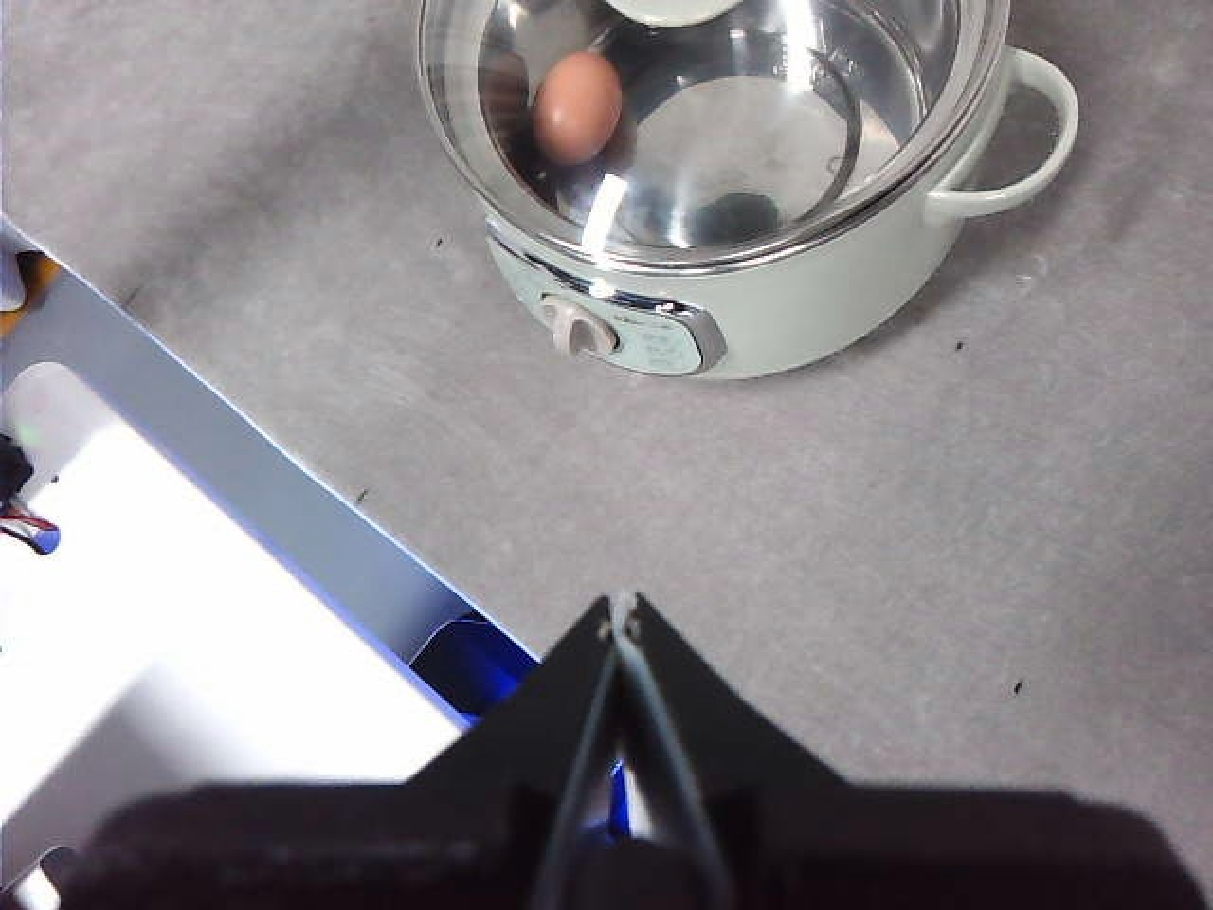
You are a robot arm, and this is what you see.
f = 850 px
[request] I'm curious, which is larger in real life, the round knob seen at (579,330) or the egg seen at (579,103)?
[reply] egg
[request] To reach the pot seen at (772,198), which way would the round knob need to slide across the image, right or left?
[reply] right
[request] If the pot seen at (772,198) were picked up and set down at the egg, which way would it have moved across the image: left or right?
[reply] left
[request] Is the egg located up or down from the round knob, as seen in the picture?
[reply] up
